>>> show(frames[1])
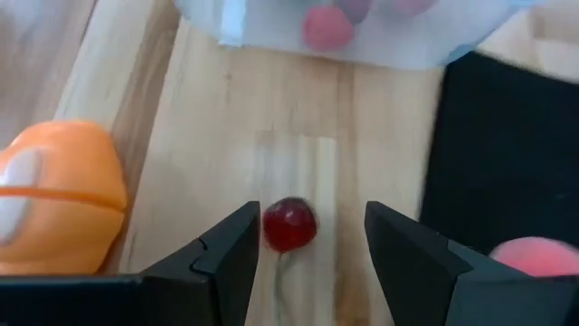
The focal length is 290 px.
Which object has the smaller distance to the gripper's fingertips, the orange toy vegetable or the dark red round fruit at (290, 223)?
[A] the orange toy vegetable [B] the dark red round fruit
[B]

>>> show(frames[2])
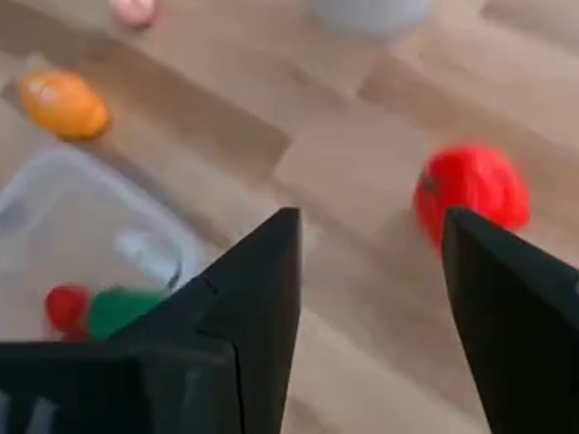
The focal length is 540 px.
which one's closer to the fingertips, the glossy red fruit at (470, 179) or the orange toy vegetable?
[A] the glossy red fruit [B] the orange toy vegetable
[A]

